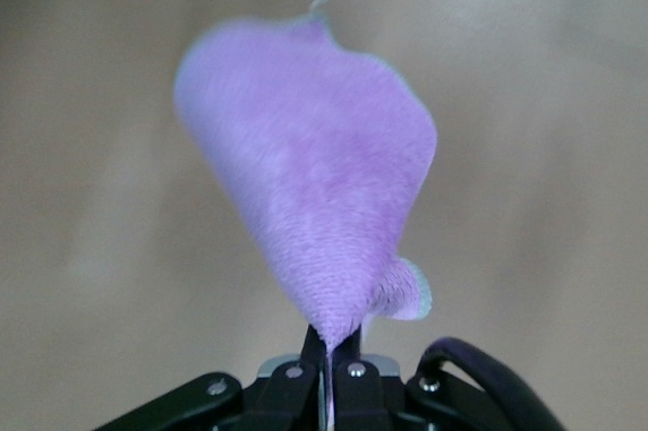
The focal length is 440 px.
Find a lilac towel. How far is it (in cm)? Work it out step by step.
Position in the image: (315, 137)
Endpoints: (242, 218), (424, 108)
Apparent size = √((424 − 242)² + (218 − 108)²) = 213 px
True size ≈ 9.5 cm
Depth = focal length × true size / apparent size = 440 × 9.5 / 213 = 19.6 cm
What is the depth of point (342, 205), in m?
0.161
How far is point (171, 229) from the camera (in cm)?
49.6
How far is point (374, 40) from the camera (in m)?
0.515
